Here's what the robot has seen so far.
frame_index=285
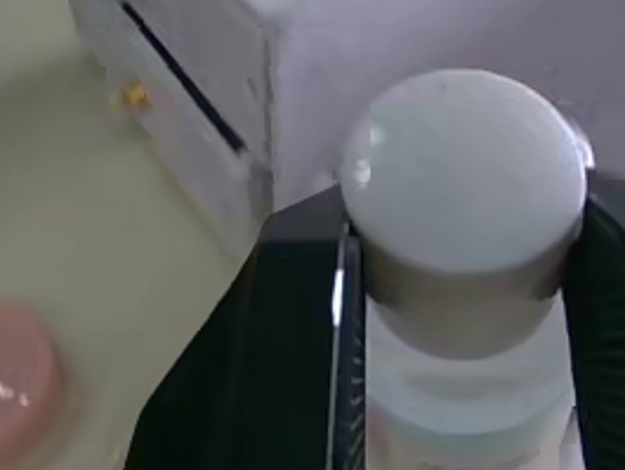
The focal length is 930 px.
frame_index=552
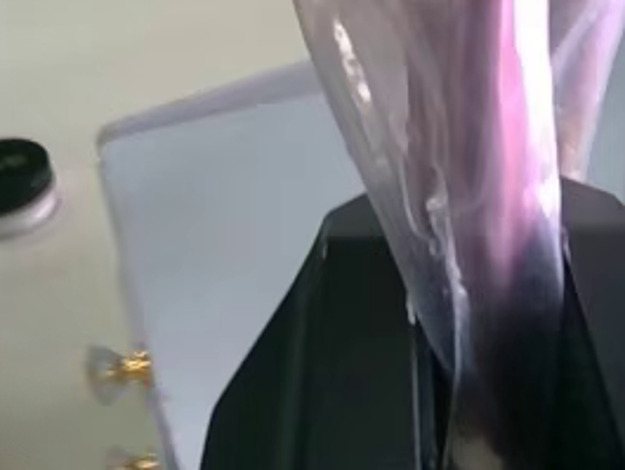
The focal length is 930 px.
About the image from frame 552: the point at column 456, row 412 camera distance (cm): 6.8
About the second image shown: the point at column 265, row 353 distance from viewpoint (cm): 6.6
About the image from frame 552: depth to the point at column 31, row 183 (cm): 46.8
